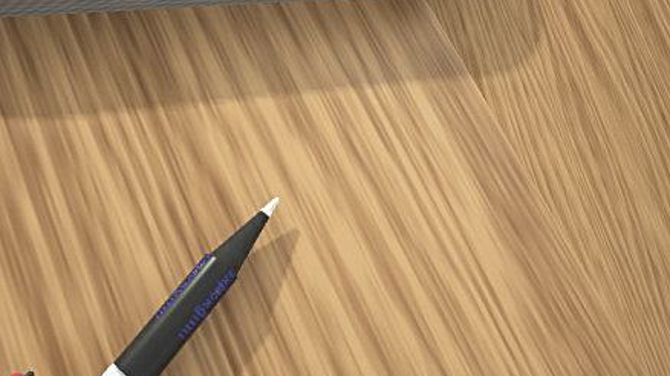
### depth from camera for the marker at column 179, row 317
[A] 4 cm
[B] 15 cm
[C] 6 cm
[D] 10 cm
B

### Relative to the camera, is point column 660, row 323 farther off than point column 175, row 337?
[A] Yes
[B] No
A

### Can you see whether point column 410, row 129 or point column 146, row 304 is farther from the camera?
[A] point column 146, row 304
[B] point column 410, row 129
B

### How distant is point column 410, row 129 from the marker at column 179, row 317?
[A] 8 cm
[B] 5 cm
[C] 12 cm
[D] 3 cm
C

### Report the depth value at point column 409, row 138.
[A] 21 cm
[B] 14 cm
A

### I'd like the distance from the camera to point column 426, row 12.
[A] 35 cm
[B] 24 cm
B

### does point column 470, row 181 exceed 10 cm in distance from the camera
[A] Yes
[B] No
A

